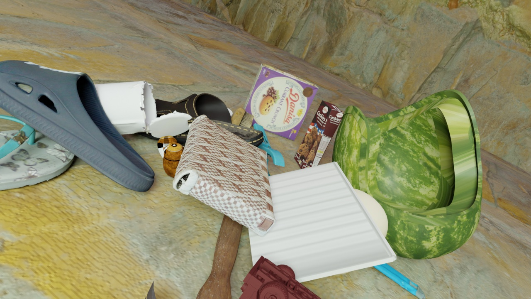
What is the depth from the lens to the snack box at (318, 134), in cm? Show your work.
Edges: (333, 104), (301, 168)
True size parallel to the image plane ≈ 15.0 cm
Apparent size = √((333 − 301)² + (168 − 104)²) = 72 px
Focal length ≈ 380 px
Depth = focal length × true size ÷ apparent size = 380 × 15.0 ÷ 72 = 79.2 cm
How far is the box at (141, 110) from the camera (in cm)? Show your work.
Edges: (94, 85), (188, 128)
True size parallel to the image plane ≈ 15.3 cm
Apparent size = √((188 − 94)² + (128 − 85)²) = 103 px
Depth = focal length × true size ÷ apparent size = 380 × 15.3 ÷ 103 = 56.4 cm
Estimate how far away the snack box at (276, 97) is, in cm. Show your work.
Edges: (250, 91), (306, 113)
True size parallel to the image plane ≈ 14.6 cm
Apparent size = √((306 − 250)² + (113 − 91)²) = 60 px
Depth = focal length × true size ÷ apparent size = 380 × 14.6 ÷ 60 = 92.5 cm
